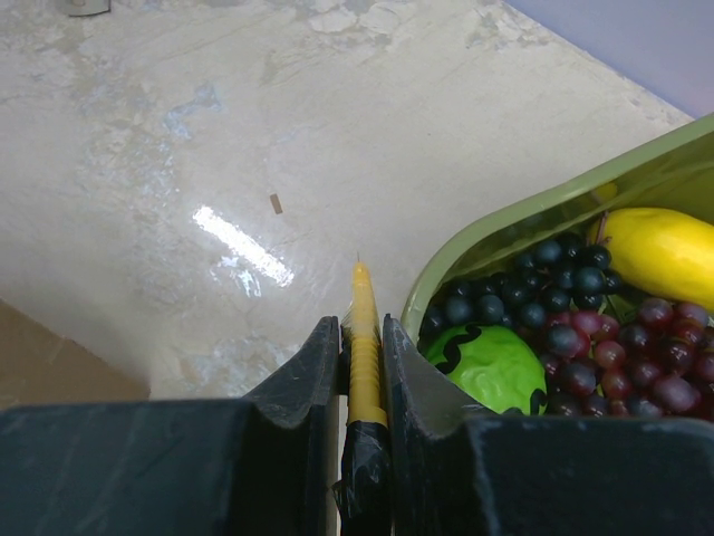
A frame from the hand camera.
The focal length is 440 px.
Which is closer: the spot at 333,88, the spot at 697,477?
The spot at 697,477 is the nearer one.

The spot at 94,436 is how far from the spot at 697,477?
About 4.5 centimetres.

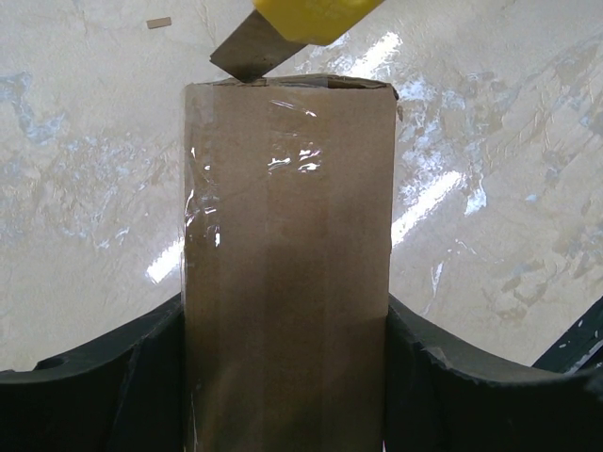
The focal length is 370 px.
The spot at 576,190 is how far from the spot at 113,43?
About 38.7 centimetres.

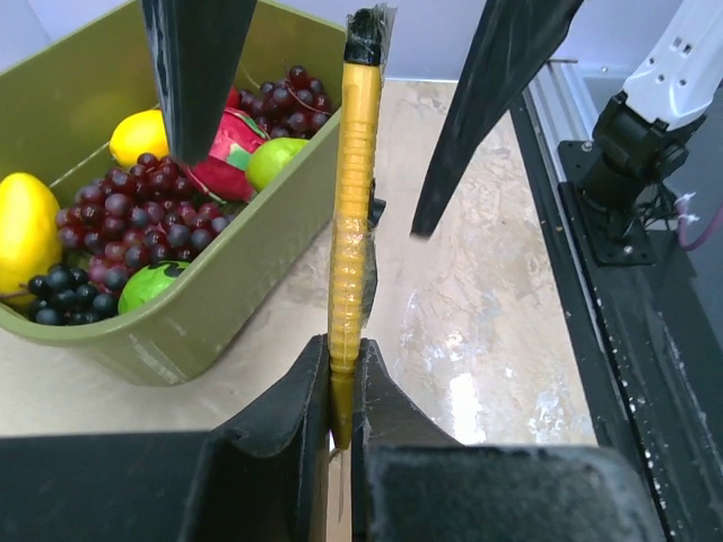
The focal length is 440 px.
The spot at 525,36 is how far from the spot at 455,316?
About 38.9 centimetres.

